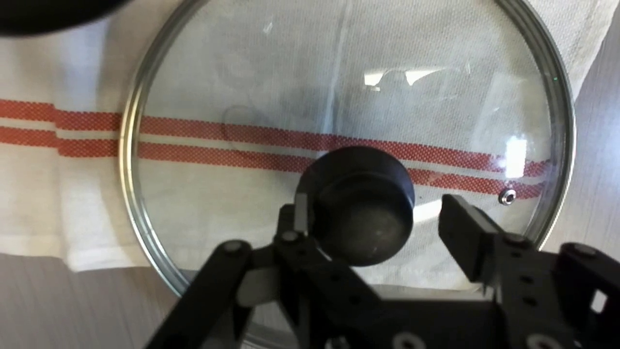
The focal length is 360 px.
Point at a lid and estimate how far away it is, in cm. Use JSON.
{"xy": [278, 81], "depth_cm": 18.7}
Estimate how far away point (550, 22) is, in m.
0.18
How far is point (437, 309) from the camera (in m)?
0.09
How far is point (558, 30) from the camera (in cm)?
18.6
